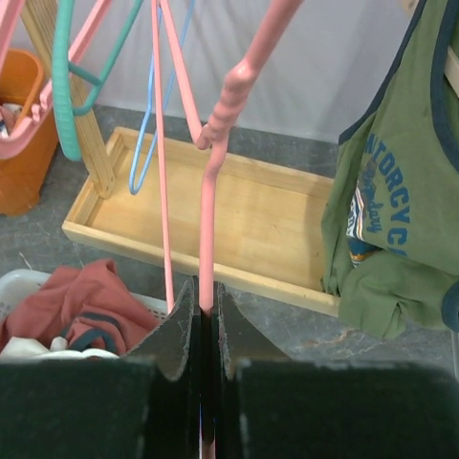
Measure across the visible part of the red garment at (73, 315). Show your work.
Real span ≈ 10.5 cm
Edge pixels: (73, 347), (74, 268)
Span in pixels = √((74 − 73)² + (347 − 268)²) = 79 px
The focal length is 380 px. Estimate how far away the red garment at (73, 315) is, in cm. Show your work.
Distance from the camera = focal length × real span ÷ span in pixels = 380 × 10.5 ÷ 79 = 50.5 cm
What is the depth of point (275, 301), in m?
0.634
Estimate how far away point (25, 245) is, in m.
0.670
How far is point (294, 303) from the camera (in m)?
0.630
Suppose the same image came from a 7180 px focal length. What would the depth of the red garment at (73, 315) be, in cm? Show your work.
Distance from the camera = focal length × real span ÷ span in pixels = 7180 × 10.5 ÷ 79 = 954.3 cm
